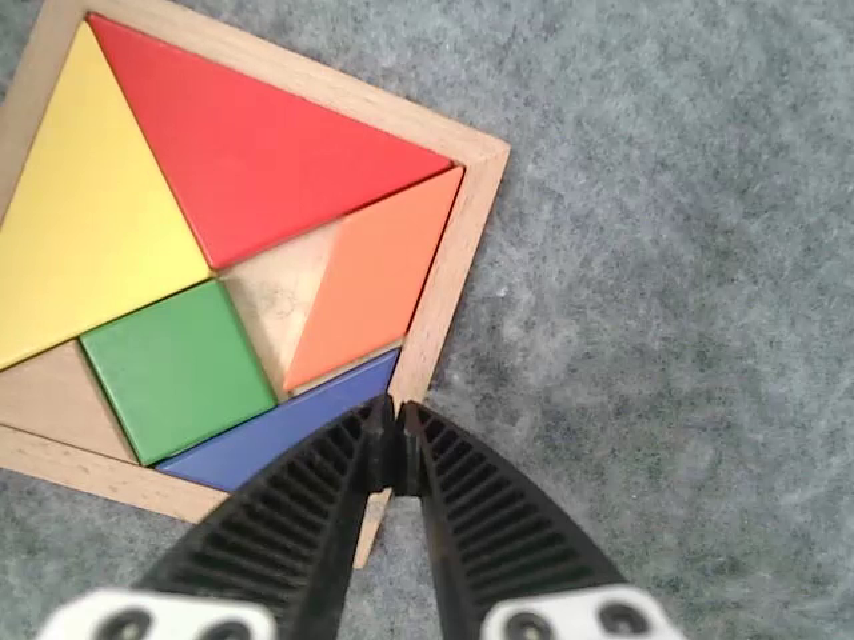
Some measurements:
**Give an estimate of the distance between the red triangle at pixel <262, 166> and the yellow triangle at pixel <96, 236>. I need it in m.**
approximately 0.043 metres

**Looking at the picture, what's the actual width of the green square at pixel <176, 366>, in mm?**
approximately 36 millimetres

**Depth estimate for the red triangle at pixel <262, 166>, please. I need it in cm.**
approximately 15.3 centimetres

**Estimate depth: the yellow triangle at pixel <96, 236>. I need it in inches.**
approximately 5.8 inches

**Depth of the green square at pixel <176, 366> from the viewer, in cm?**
approximately 15.0 centimetres

